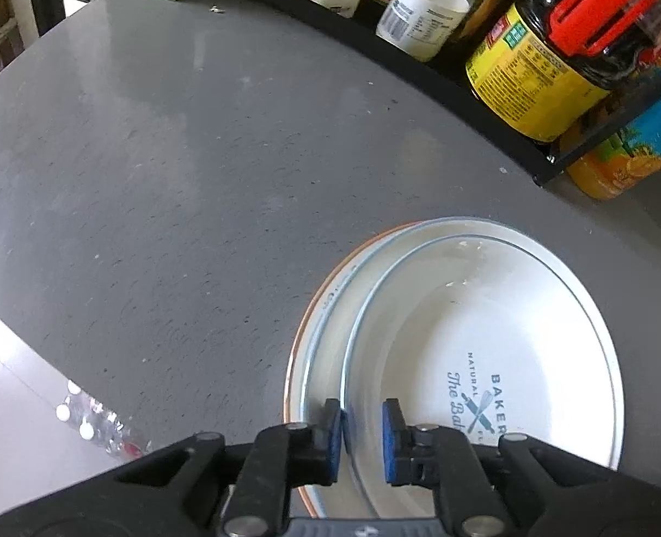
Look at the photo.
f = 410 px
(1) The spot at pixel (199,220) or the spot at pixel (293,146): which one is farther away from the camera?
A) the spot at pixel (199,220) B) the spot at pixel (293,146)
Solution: B
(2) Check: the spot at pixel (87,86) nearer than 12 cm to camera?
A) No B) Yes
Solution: A
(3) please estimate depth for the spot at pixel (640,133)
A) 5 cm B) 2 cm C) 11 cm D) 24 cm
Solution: D
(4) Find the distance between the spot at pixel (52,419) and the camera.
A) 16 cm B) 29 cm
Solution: A
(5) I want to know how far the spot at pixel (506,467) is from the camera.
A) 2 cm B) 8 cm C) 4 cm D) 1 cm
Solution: B
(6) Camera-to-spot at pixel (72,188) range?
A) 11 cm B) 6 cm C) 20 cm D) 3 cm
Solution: C
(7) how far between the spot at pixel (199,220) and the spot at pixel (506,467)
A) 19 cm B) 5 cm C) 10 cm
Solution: A
